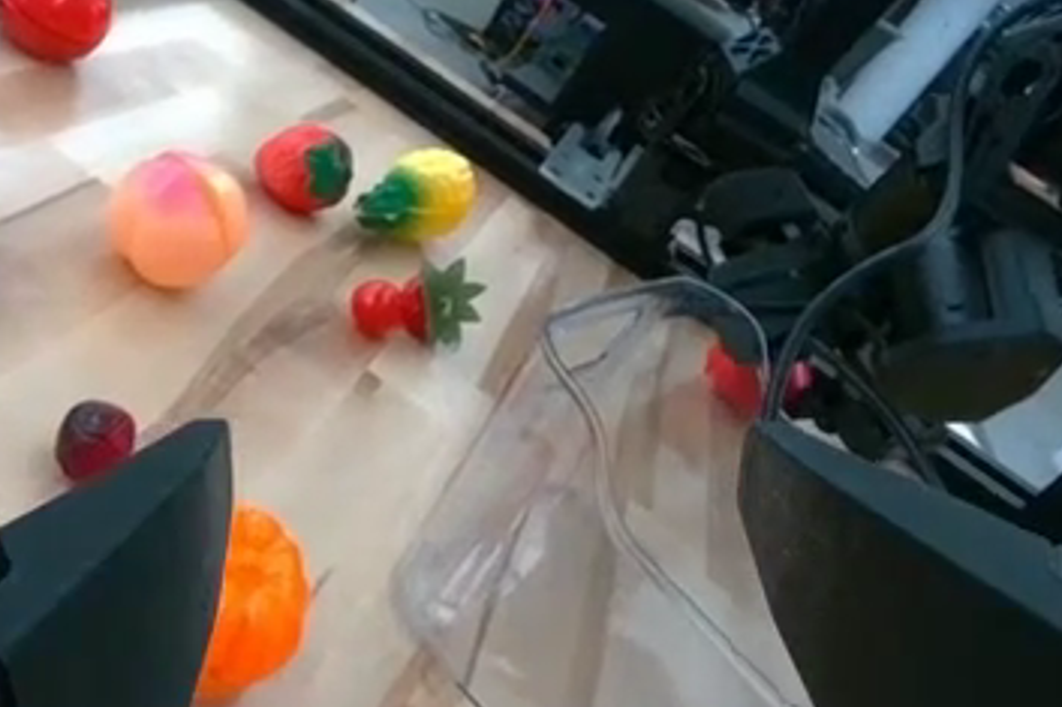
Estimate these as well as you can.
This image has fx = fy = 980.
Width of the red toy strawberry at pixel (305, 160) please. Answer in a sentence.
To grasp the red toy strawberry at pixel (305, 160), the gripper must open about 4.5 centimeters.

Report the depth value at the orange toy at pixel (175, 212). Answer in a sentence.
The estimated depth of the orange toy at pixel (175, 212) from the camera is 36.4 centimeters.

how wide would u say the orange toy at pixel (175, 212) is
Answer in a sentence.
The real width of the orange toy at pixel (175, 212) is roughly 5.0 centimeters.

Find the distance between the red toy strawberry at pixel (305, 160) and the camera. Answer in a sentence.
The distance from the camera to the red toy strawberry at pixel (305, 160) is 47.8 centimeters.

